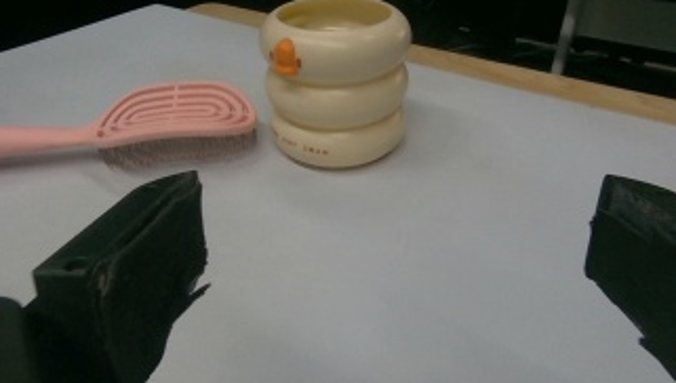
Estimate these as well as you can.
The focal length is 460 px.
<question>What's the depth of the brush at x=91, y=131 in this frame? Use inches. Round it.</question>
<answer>13 in</answer>
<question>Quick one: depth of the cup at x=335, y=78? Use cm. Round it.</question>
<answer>28 cm</answer>
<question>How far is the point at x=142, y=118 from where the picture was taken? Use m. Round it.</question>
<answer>0.34 m</answer>
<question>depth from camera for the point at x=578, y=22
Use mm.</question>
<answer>1521 mm</answer>
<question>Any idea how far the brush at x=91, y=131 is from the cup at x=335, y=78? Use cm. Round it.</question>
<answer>19 cm</answer>
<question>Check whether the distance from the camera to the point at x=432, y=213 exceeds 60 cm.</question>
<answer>no</answer>
